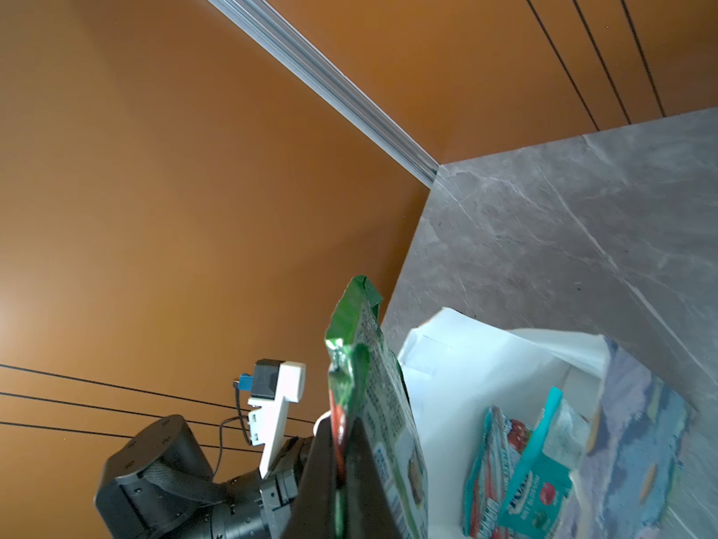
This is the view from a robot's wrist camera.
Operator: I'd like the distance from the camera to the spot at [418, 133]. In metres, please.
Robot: 0.677 m.
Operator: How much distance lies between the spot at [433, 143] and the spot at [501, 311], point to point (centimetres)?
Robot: 38.3 cm.
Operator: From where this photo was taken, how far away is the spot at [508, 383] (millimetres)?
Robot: 358 mm.
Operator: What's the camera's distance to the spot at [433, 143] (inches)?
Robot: 27.3 in.
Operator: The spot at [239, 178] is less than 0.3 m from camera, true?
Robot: No.
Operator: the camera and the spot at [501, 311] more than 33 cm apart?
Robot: Yes.
